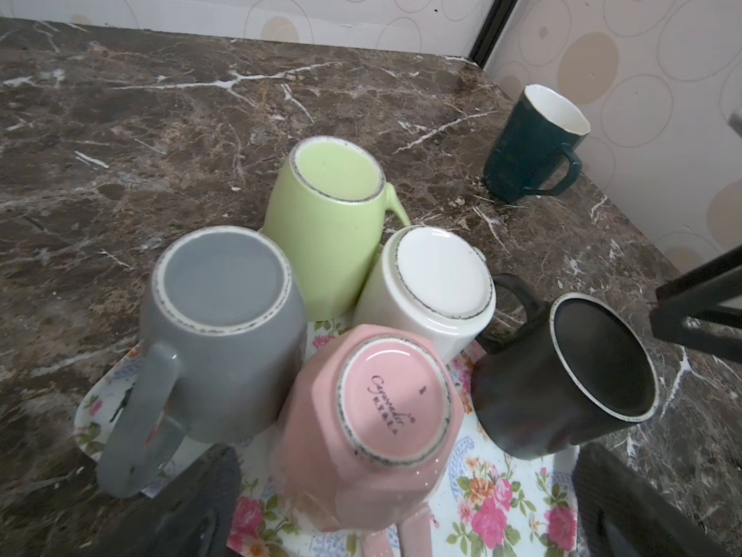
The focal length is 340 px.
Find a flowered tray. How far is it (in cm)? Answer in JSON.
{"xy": [502, 504], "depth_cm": 23.7}
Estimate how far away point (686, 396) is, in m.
0.370
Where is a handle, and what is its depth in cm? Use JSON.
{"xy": [134, 457], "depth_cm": 14.1}
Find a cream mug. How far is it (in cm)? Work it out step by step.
Pixel: (427, 292)
Edges: (374, 266), (492, 315)
Size in the image = √((492 - 374)² + (315 - 266)²) = 128 px
Actual size ≈ 7.9 cm
Distance = focal length × actual size / size in the image = 340 × 7.9 / 128 = 21.0 cm
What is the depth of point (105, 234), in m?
0.244
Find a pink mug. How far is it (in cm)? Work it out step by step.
Pixel: (373, 410)
Edges: (282, 433), (446, 464)
Size in the image = √((446 - 282)² + (464 - 433)²) = 167 px
Actual size ≈ 6.6 cm
Distance = focal length × actual size / size in the image = 340 × 6.6 / 167 = 13.4 cm
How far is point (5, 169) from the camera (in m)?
0.243
